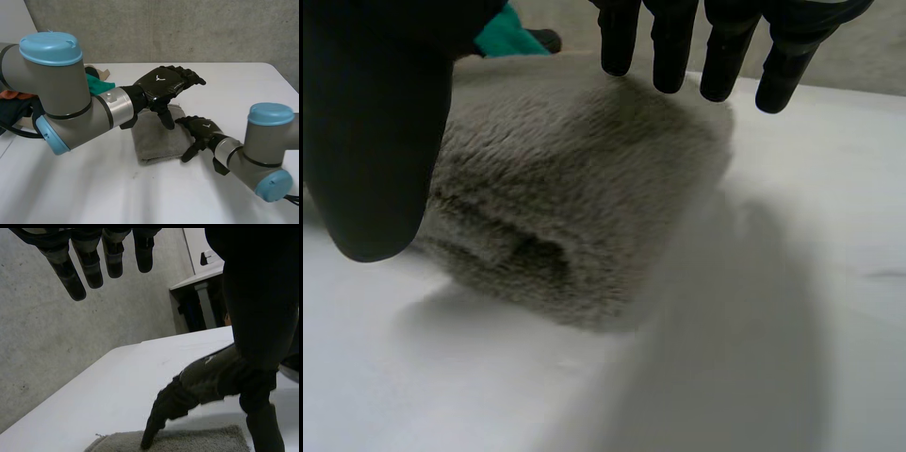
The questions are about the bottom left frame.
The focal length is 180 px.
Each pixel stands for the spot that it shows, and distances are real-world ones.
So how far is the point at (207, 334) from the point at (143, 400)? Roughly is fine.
36 cm
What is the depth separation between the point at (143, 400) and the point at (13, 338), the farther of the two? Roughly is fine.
Around 16 cm, I think.
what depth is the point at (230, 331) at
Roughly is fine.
I'd estimate 61 cm.
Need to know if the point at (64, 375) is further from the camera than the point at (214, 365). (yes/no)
Yes
